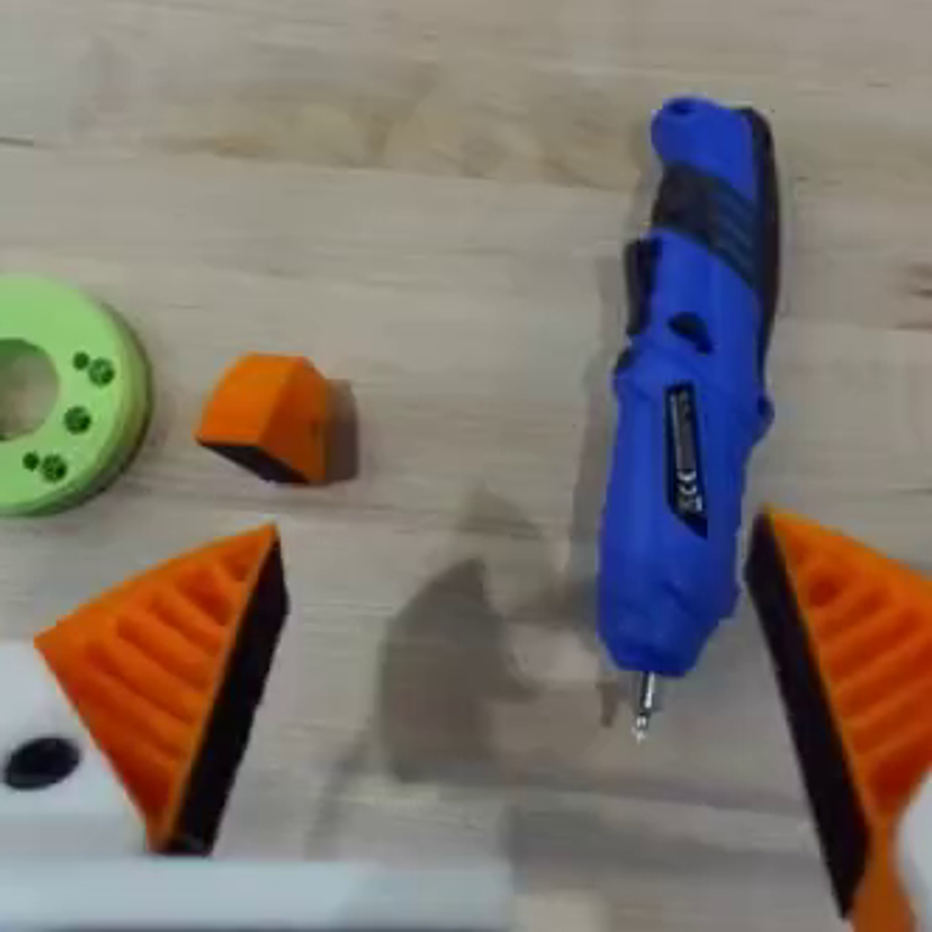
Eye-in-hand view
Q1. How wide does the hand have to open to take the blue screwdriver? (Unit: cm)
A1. approx. 5.2 cm

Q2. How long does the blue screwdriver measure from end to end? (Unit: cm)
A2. approx. 20.1 cm

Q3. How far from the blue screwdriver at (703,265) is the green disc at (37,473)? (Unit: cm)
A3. approx. 24.7 cm

